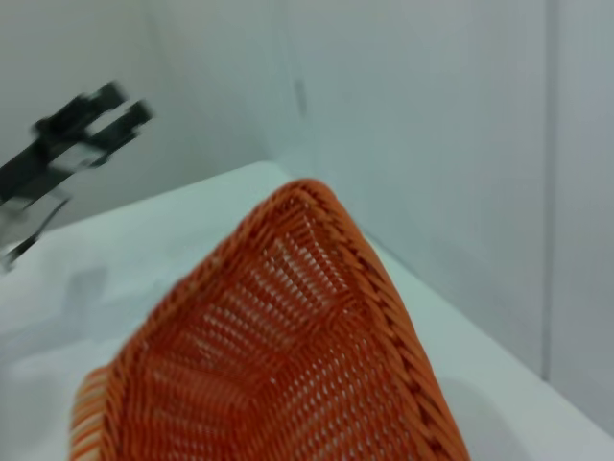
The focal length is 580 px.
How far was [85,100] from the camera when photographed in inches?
23.93

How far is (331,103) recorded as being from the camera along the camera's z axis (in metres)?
0.69

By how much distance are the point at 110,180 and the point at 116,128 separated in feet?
1.97

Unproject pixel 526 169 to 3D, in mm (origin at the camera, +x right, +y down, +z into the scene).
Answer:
(152, -45, 419)

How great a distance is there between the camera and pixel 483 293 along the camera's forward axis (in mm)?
536

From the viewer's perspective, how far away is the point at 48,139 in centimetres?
61.3

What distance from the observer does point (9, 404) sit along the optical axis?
61.1 cm

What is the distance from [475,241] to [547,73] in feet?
0.60

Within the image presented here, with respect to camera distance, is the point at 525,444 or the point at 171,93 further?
the point at 171,93

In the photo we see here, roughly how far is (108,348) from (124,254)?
0.21 meters

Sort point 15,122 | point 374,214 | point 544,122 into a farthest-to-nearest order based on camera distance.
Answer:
1. point 15,122
2. point 374,214
3. point 544,122

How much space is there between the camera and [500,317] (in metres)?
0.52

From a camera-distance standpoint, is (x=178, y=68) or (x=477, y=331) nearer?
(x=477, y=331)

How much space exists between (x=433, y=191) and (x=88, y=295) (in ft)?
1.56

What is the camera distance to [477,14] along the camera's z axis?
1.327ft

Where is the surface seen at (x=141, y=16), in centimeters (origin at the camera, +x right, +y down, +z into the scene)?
(-33.6, -42.0, 114.7)

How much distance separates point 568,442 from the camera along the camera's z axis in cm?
44.5

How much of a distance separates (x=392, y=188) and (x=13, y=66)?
816 millimetres

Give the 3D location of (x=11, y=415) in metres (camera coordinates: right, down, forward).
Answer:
(-0.306, 0.186, 0.596)

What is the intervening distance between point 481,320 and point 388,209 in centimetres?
16.6

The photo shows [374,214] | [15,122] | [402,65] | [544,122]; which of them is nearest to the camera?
[544,122]

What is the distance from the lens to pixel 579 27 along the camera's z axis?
0.33 metres

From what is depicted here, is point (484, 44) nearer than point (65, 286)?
Yes
